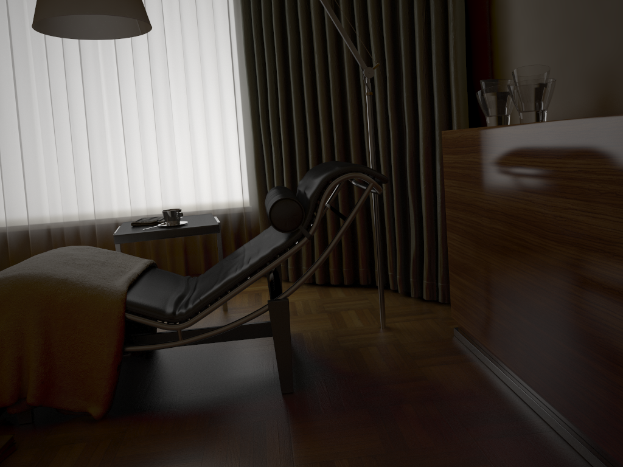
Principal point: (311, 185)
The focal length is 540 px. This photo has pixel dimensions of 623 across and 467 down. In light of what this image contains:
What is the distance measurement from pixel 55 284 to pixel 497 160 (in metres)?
1.55

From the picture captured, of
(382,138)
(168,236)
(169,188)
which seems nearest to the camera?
(168,236)

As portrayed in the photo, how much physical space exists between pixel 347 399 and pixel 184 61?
8.30ft

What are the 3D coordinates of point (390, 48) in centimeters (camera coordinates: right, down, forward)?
(42, -73, 288)

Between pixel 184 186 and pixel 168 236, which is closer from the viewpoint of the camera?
pixel 168 236

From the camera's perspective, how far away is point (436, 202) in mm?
2818

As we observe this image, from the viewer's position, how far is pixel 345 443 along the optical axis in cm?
158

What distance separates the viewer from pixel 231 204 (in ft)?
12.1

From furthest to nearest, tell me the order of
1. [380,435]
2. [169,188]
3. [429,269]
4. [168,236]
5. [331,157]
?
[169,188]
[331,157]
[429,269]
[168,236]
[380,435]

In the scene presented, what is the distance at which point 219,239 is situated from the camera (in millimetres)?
2940

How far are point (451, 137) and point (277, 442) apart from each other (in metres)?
1.30

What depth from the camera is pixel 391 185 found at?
3.03 m

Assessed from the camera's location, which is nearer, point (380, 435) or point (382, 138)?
point (380, 435)

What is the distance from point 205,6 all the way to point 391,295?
2239mm

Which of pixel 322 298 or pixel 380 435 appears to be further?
pixel 322 298

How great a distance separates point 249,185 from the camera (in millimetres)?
3696

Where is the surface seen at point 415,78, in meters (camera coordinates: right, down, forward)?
(0.55, -0.57, 2.85)

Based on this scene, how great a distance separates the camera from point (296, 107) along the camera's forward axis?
3288 millimetres

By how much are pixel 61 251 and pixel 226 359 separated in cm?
82

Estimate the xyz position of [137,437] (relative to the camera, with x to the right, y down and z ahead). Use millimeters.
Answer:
(-548, 796, 1694)

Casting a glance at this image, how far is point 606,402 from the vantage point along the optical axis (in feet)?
4.23

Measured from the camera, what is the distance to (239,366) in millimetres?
2187

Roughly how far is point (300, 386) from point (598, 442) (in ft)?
3.25
